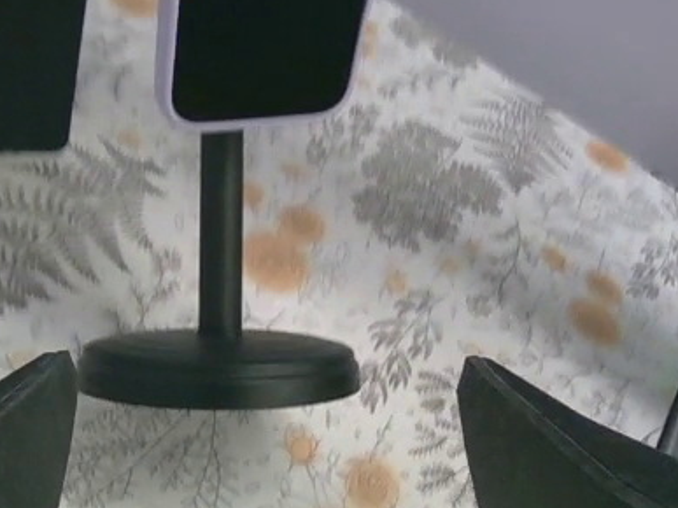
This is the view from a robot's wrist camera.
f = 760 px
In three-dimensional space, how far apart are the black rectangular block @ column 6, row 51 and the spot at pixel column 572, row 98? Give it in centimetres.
Straight line: 56.4cm.
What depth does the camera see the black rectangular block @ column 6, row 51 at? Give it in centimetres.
Estimated at 37.2cm.
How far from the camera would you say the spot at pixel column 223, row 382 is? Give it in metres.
It's 0.244m away.
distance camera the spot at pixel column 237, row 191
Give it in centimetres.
Roughly 29.4cm.
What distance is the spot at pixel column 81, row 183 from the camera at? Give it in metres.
Approximately 0.420m.
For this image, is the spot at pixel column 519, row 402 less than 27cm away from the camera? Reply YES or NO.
YES
